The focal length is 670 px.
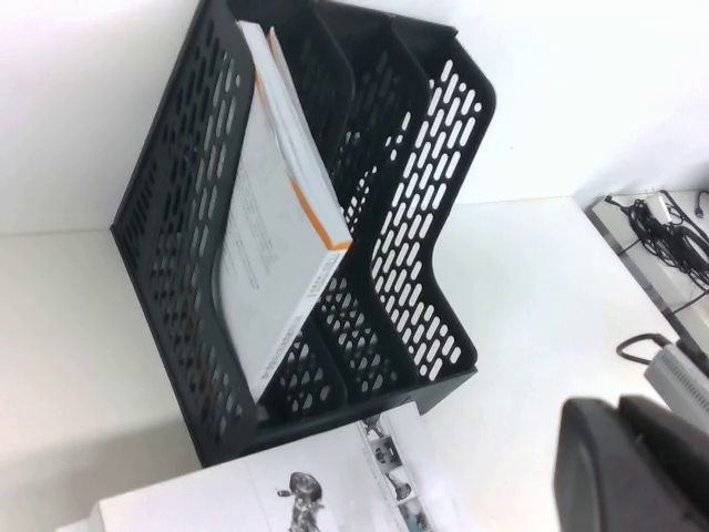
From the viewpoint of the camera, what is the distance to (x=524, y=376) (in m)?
0.805

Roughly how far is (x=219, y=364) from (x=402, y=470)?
0.557 feet

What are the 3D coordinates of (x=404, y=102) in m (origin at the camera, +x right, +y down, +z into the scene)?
(0.048, -0.151, 0.587)

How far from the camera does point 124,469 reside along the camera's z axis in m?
0.496

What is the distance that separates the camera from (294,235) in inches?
14.85

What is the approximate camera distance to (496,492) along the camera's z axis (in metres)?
0.673

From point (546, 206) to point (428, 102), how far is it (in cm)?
57.1

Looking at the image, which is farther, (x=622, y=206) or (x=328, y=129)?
(x=622, y=206)

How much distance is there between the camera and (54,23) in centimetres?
43.0

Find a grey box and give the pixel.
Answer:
[676,366]

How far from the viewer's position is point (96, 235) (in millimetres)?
617

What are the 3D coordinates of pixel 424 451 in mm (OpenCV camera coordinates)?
(61, 146, 553)

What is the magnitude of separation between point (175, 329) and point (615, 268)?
77.7 cm

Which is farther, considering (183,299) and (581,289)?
(581,289)

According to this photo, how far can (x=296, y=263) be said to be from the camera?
0.378 meters

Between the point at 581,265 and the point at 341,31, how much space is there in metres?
0.643

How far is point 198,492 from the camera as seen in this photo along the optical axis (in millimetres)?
434
